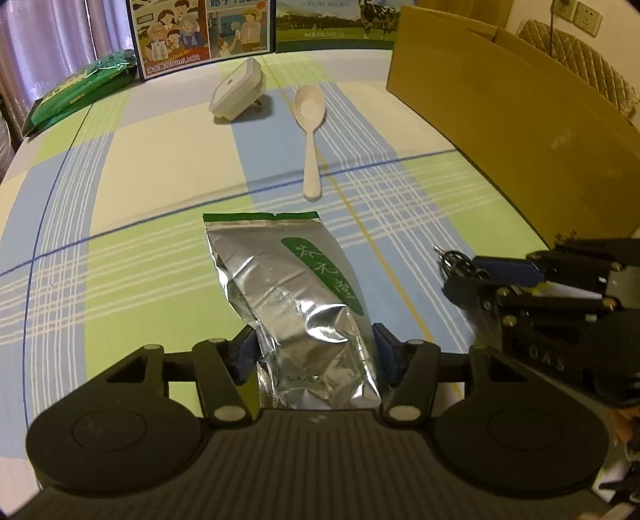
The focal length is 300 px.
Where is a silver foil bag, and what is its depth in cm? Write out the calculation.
Pixel: (287, 279)
Edge pixels: (248, 323), (359, 289)
Apparent span = √((359 − 248)² + (323 − 289)²) = 116 px
Actual span ≈ 5.3 cm
Distance = focal length × actual span / apparent span = 300 × 5.3 / 116 = 13.7 cm
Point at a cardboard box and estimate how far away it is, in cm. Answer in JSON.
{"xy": [545, 138], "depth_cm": 18.4}
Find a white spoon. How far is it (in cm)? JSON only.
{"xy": [310, 96], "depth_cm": 29.7}
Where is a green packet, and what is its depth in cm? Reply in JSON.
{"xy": [103, 76], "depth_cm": 30.2}
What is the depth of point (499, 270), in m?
0.172
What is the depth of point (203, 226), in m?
0.212
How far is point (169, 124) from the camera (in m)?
0.286
